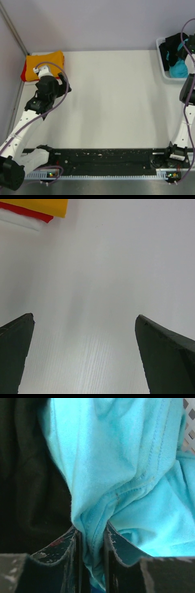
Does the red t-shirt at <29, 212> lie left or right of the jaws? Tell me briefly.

The answer is left.

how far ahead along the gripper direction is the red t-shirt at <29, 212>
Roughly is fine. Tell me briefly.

The red t-shirt at <29, 212>: 22 cm.

